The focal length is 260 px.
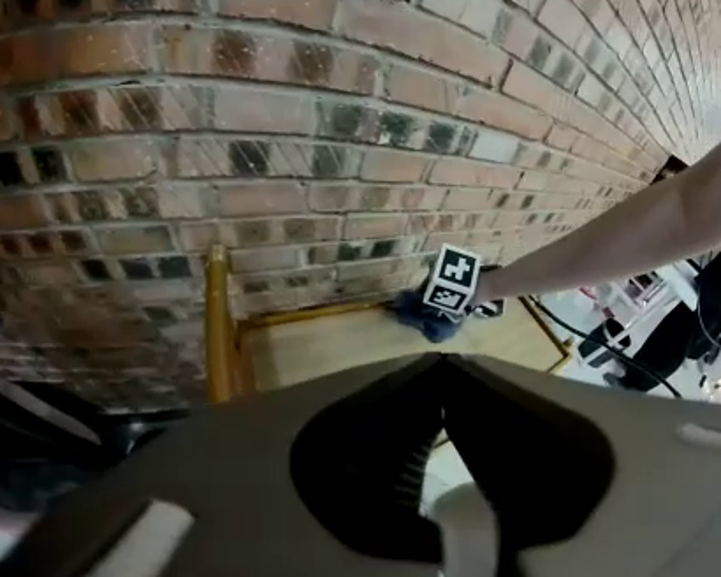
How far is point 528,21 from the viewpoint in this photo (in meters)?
0.194

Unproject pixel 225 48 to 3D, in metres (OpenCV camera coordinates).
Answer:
(-0.149, -0.218, 0.193)

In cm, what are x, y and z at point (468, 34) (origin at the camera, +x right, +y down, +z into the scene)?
(11.5, -31.0, 21.2)

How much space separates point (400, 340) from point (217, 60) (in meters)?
0.495

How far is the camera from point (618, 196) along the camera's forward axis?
738 mm

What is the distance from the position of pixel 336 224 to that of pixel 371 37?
0.911 feet

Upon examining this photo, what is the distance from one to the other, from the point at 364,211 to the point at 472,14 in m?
0.328

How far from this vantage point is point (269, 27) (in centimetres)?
18.5

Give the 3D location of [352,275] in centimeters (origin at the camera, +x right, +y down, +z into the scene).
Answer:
(-1.7, -2.7, 56.2)

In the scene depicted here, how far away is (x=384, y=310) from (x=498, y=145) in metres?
0.389

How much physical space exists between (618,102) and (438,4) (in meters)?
0.563

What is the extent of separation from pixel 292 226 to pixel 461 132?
0.301 metres

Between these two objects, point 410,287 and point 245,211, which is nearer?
point 245,211

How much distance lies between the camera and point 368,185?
1.264ft

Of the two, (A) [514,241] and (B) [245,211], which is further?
(A) [514,241]

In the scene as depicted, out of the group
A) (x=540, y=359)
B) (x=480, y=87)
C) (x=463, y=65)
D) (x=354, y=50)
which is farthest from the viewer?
(x=540, y=359)

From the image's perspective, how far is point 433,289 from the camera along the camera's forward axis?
386 mm

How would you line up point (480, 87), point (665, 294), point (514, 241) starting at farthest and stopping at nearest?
point (665, 294) → point (514, 241) → point (480, 87)

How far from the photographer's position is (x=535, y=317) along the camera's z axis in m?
0.591

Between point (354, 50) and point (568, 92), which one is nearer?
point (354, 50)

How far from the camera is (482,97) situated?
0.959 ft

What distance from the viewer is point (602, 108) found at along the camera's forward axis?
34.0cm

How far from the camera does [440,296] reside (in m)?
0.394
